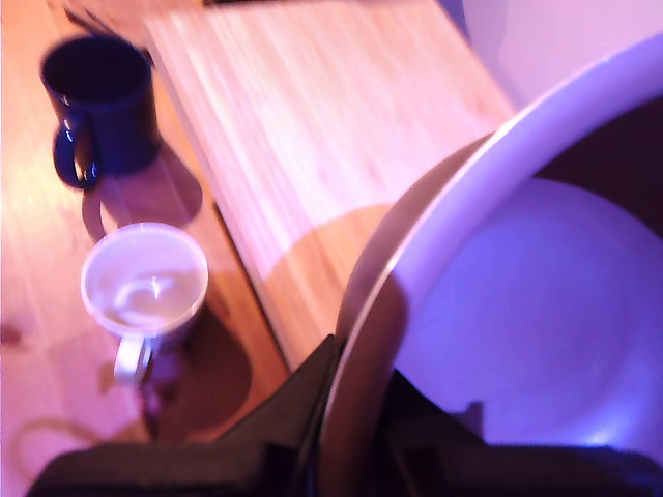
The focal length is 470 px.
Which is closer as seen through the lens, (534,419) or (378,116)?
(534,419)

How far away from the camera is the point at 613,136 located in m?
0.12

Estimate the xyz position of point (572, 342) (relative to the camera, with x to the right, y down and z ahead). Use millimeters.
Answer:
(78, 31, 158)

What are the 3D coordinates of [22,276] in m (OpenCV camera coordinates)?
(-0.264, 0.024, 0.396)

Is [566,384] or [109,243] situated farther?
[109,243]

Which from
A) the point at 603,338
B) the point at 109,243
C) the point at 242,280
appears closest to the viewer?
the point at 603,338

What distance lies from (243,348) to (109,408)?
0.370 ft

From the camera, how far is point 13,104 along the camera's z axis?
46.3 cm

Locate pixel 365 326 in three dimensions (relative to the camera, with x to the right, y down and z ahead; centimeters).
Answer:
(0.5, 1.3, 8.0)

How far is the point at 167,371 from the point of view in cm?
39.4

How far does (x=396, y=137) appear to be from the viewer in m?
0.39

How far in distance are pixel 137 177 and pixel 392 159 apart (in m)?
0.25

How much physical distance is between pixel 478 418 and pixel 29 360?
1.179 feet

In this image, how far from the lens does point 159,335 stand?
0.34m

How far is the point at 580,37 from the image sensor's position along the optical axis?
45.6 centimetres

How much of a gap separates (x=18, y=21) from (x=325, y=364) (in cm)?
59.0

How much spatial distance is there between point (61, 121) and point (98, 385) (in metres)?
0.21

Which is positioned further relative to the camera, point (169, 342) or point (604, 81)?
point (169, 342)

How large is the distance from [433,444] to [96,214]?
435mm

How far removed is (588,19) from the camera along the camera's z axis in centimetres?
44.4

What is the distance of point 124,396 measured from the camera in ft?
1.24

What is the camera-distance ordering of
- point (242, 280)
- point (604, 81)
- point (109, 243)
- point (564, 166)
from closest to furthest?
point (604, 81) < point (564, 166) < point (109, 243) < point (242, 280)

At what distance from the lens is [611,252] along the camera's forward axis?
0.15 meters
